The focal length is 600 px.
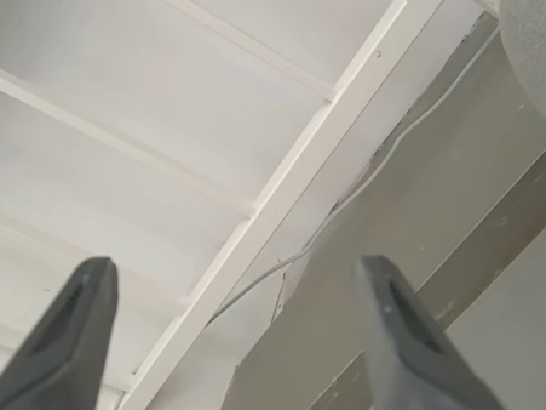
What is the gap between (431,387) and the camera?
0.259 feet

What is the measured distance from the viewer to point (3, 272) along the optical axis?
959mm

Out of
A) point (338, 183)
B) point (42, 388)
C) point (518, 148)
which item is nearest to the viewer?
point (42, 388)

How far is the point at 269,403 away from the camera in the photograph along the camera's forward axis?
0.942 meters

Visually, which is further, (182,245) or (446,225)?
(182,245)

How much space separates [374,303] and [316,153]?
70.8 centimetres

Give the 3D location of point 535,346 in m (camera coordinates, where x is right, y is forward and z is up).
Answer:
(0.284, 0.660, -0.153)

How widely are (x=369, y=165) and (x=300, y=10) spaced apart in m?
0.280

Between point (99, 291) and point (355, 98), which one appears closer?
point (99, 291)

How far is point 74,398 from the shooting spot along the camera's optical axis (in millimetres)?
83

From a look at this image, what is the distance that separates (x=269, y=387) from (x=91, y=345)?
3.036 ft

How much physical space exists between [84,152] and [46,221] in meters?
0.139

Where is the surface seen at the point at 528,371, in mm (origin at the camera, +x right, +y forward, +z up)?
(274, 653, -179)

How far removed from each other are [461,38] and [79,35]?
23.85 inches

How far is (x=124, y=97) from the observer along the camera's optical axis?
1.001 m

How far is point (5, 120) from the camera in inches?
38.53

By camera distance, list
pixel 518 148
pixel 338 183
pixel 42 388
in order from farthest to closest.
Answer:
1. pixel 338 183
2. pixel 518 148
3. pixel 42 388

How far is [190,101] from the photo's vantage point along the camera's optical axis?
102.0 centimetres

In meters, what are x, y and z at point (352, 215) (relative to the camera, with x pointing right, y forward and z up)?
(0.133, 1.001, -0.018)

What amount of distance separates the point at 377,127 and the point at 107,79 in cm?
46.2

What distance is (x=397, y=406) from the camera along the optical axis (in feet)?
0.279

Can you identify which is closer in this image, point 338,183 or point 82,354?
point 82,354

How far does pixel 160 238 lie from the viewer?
3.683 feet
